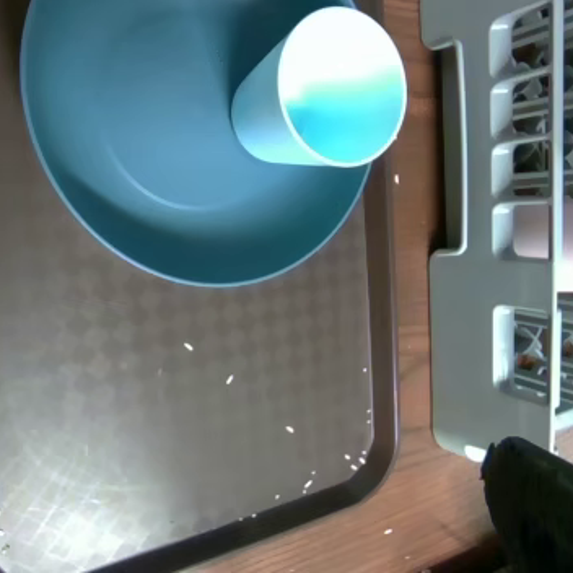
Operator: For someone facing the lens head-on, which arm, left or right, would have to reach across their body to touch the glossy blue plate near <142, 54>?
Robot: left
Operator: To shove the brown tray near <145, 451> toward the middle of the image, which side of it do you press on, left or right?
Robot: left
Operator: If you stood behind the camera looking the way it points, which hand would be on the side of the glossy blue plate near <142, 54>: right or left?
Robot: left
